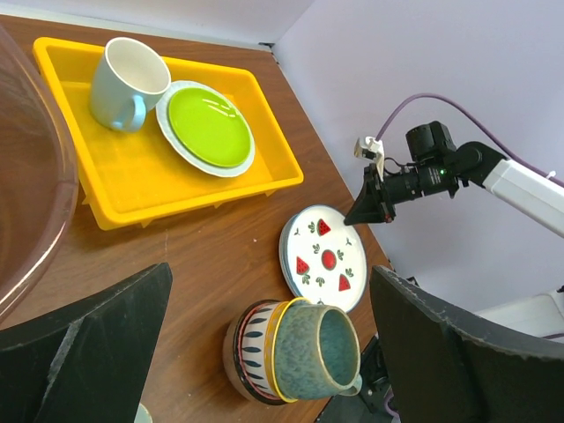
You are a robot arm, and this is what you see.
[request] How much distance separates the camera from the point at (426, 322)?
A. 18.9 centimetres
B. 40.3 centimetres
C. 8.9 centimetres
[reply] C
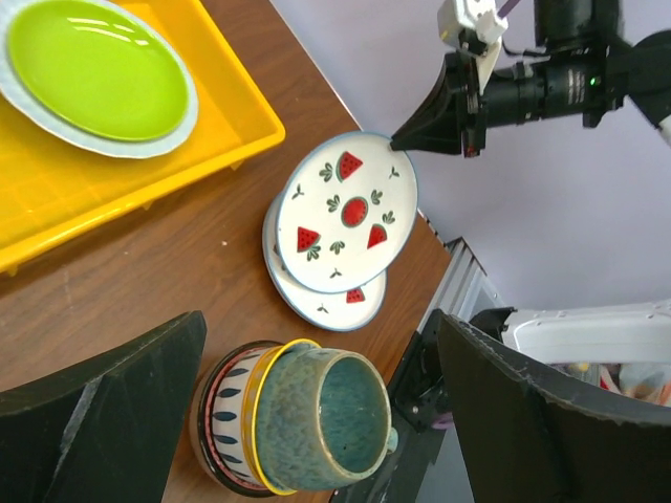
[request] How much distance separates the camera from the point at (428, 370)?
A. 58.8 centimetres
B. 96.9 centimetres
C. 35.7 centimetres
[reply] A
